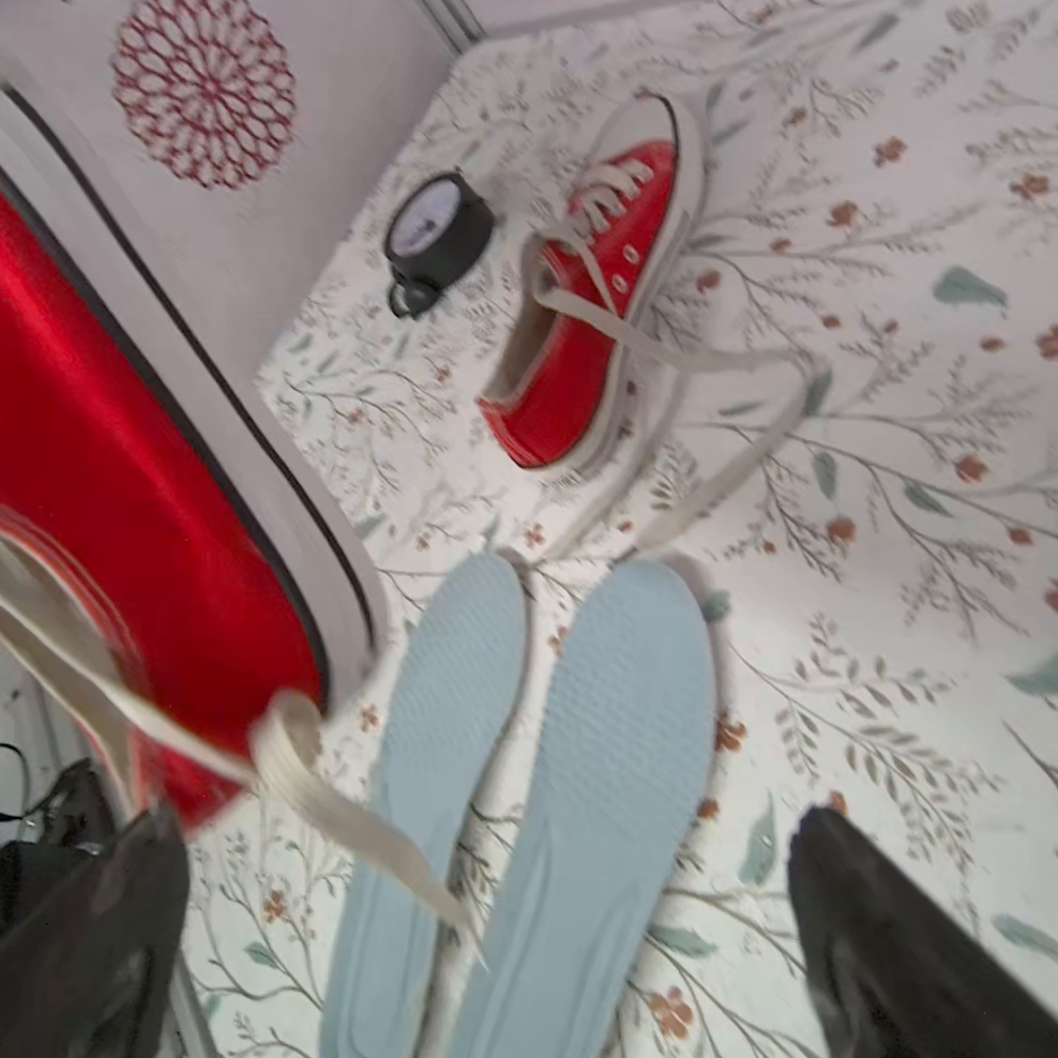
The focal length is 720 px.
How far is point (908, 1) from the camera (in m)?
0.425
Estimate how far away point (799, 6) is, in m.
0.482
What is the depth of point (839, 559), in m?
0.305
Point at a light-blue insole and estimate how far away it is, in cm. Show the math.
Position in the image: (623, 762)
Opposite edges: (522, 823), (674, 864)
Apparent size = √((674 − 522)² + (864 − 823)²) = 157 px
Actual size ≈ 6.9 cm
Depth = focal length × actual size ÷ apparent size = 720 × 6.9 ÷ 157 = 31.6 cm
